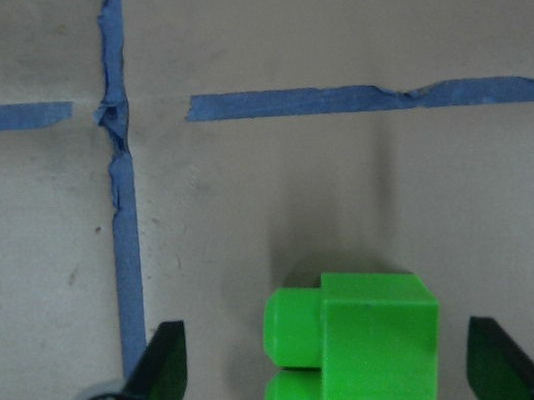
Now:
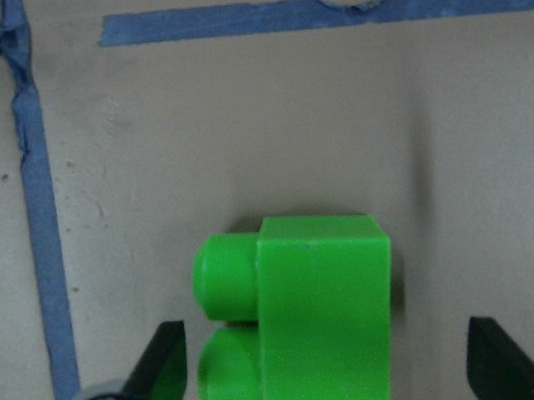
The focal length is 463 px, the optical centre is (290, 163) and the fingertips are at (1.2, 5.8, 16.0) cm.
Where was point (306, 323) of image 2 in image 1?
[365, 373]
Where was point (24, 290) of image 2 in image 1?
[108, 329]
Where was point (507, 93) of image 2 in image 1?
out of view
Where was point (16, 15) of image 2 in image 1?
[117, 93]
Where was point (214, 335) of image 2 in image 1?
[278, 378]
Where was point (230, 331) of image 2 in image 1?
[294, 376]
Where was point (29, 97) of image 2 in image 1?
[124, 162]
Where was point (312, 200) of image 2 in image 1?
[364, 258]
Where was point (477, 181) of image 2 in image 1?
[512, 247]
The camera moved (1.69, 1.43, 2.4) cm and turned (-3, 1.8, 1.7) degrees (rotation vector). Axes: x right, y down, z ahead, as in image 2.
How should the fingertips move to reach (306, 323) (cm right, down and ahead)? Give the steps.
Match in image 1: (365, 373)
Lens distortion: small
Corrected for the turn = (365, 373) rotated by (3, -1.8, -1.7) degrees = (354, 342)
Shift in x = 354 − 306 = 48 px
Pixels from centre = 354 − 290 = 64 px
Depth = (focal length × move right − pixels from centre × move ahead) ÷ shift = (463 × 1.69 − 64 × 2.4) ÷ 48 = (782.47 − 153.6) ÷ 48 = 628.87 ÷ 48 = 13.1 cm
Right of the camera = (x − centre x) × depth ÷ focal length = (306 − 290) × 13.1 ÷ 463 = 0.5 cm
Down from the camera = (y − centre y) × depth ÷ focal length = (323 − 163) × 13.1 ÷ 463 = 4.5 cm
From the fingertips = (right, down, depth) − fingertips = (0.5, 4.5, 13.1) − (1.2, 5.8, 16.0) = (-0.7, -1.3, -2.9) cm
Between the fingers? maybe
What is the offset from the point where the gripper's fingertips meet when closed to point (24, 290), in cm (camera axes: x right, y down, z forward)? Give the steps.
Match in image 1: (108, 329)
Lens distortion: small
Corrected for the turn = (108, 329) rotated by (3, -1.8, -1.7) degrees = (99, 310)
Shift in x = 99 − 24 = 75 px
Pixels from centre = 99 − 290 = -191 px
Depth = (focal length × move right − pixels from centre × move ahead) ÷ shift = (463 × 1.69 − (-191) × 2.4) ÷ 75 = (782.47 − (-458.4)) ÷ 75 = 1240.87 ÷ 75 = 16.5 cm
Right of the camera = (x − centre x) × depth ÷ focal length = (24 − 290) × 16.5 ÷ 463 = -9.5 cm
Down from the camera = (y − centre y) × depth ÷ focal length = (290 − 163) × 16.5 ÷ 463 = 4.5 cm
From the fingertips = (right, down, depth) − fingertips = (-9.5, 4.5, 16.5) − (1.2, 5.8, 16.0) = (-10.7, -1.3, 0.5) cm
Between the fingers? no
